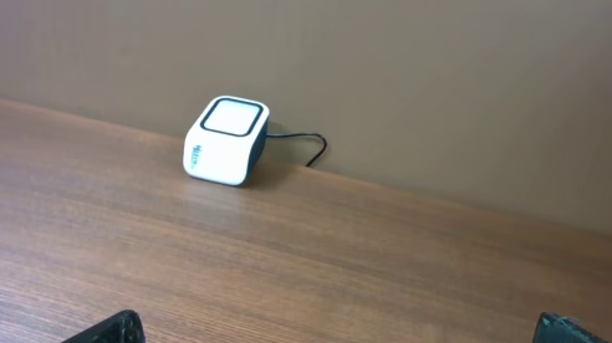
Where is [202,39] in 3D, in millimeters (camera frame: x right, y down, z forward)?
(-157, -202, 635)

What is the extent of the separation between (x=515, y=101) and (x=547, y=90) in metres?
0.04

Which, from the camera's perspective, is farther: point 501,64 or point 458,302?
point 501,64

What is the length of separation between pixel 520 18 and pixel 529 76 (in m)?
0.08

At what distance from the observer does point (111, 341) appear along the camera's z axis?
84 millimetres

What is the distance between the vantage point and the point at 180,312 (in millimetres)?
341

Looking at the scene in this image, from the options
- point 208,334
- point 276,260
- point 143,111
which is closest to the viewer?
point 208,334

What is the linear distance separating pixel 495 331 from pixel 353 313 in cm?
13.7

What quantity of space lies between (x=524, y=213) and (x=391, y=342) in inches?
15.78

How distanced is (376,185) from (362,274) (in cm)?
22.8

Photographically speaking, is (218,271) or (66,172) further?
(66,172)

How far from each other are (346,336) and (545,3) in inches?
19.08

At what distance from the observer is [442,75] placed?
1.870 feet

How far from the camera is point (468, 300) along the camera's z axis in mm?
402

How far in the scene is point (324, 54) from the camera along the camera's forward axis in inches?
23.59

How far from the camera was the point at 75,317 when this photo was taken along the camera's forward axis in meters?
0.32

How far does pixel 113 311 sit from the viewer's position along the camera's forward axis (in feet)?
1.10

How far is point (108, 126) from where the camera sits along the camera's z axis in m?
0.69

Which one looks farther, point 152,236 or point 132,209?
point 132,209

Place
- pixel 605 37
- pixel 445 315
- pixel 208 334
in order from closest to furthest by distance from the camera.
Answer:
pixel 208 334 → pixel 445 315 → pixel 605 37

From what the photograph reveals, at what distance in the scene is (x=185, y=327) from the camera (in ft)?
1.08

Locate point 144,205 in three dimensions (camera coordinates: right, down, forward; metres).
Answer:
(-0.187, 0.041, 0.487)

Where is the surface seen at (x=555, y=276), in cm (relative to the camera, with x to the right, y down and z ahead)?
(30.2, 12.8, 46.1)
